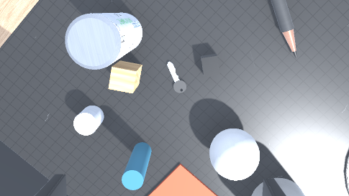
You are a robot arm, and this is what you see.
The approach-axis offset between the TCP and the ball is 21 cm.
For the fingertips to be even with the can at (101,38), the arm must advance 14 cm.
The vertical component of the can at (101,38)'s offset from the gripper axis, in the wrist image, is 6 cm up.
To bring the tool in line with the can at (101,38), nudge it left.
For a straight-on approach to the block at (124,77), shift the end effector 6 cm left and 1 cm up.
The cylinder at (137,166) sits 24 cm from the gripper's fingertips.
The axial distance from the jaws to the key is 27 cm.
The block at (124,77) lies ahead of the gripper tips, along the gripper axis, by 23 cm.
